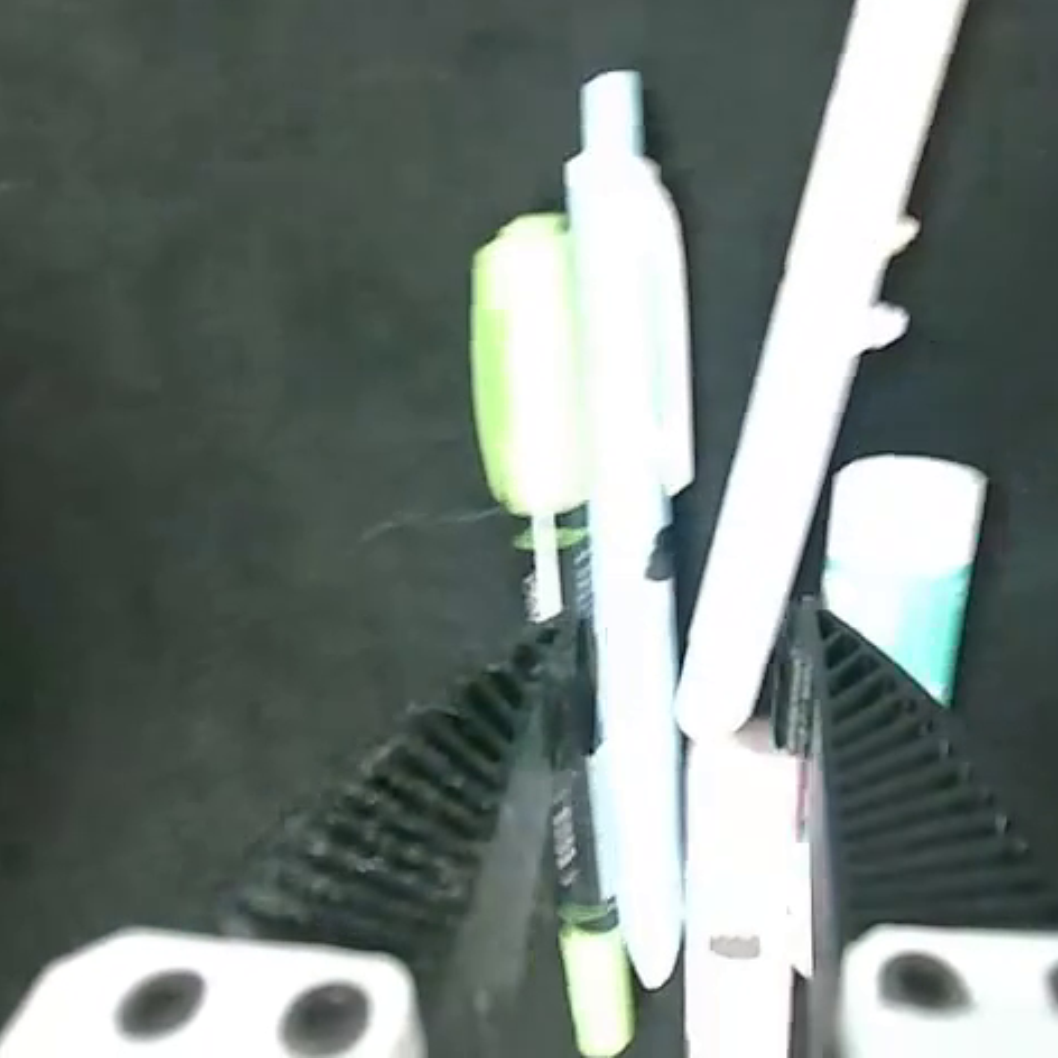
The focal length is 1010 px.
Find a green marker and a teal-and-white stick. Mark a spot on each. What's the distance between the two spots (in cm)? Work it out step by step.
Green marker: pixel (521, 364), depth ≈ 14.6 cm
Teal-and-white stick: pixel (904, 570), depth ≈ 15.0 cm
Gap in the image plane ≈ 6.4 cm
Depth gap = 15.0 − 14.6 = 0.4 cm
Distance = √(gap in the image plane² + depth gap²) = √(6.4² + 0.4²) = 6.4 cm
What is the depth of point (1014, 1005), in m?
0.072
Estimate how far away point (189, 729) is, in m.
0.178
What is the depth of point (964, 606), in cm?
16.6
